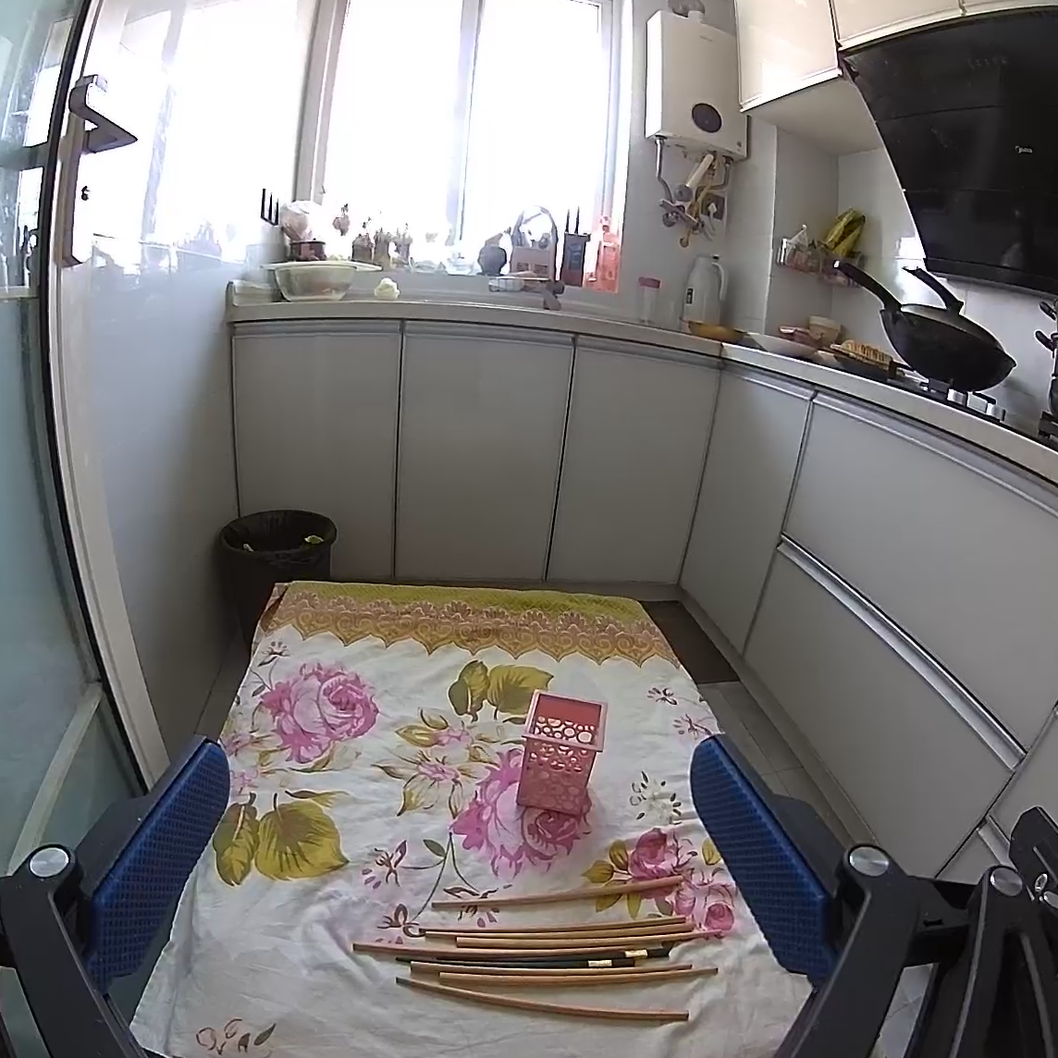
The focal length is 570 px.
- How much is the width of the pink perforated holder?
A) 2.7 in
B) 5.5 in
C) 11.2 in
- A)
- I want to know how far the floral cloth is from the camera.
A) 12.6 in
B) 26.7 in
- A)
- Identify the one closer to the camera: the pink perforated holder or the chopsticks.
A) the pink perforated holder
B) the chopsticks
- B)
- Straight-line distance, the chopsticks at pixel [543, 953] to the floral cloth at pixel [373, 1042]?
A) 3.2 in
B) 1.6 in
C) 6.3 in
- C)
